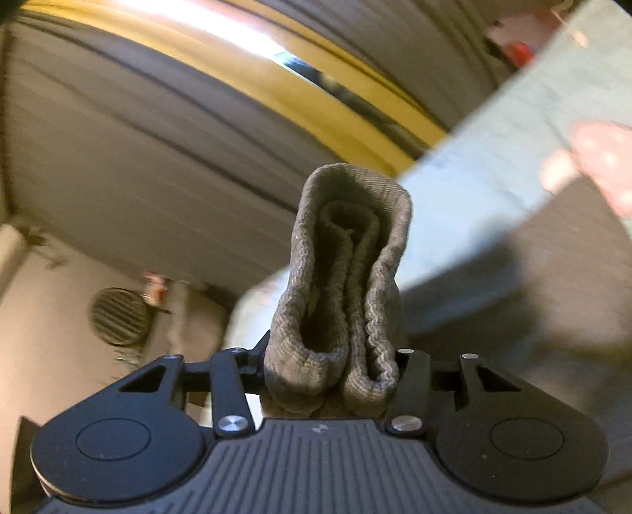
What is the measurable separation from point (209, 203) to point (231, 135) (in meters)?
0.402

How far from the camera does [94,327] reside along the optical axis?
1.723 m

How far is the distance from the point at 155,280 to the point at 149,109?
1340 mm

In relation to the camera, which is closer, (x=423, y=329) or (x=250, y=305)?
(x=423, y=329)

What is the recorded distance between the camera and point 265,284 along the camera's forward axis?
905 millimetres

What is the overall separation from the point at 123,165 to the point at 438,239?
4.929 ft

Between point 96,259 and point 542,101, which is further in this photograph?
point 96,259

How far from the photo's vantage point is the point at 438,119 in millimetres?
1011

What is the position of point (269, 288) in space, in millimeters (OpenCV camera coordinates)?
(-147, 48, 847)

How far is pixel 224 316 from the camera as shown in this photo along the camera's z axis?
5.971ft

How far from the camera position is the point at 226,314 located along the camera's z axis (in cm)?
184.7

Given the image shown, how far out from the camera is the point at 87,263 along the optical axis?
184.5 centimetres

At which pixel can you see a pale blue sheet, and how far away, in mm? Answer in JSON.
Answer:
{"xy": [494, 190], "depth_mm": 314}

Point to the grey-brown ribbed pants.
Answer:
(348, 285)

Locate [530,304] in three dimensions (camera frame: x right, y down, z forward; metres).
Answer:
(0.166, 0.026, 0.192)

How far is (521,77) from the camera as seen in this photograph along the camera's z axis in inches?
12.90

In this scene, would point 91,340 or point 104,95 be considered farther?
point 91,340

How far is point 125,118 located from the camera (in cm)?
100.3

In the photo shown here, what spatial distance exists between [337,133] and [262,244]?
0.734 meters
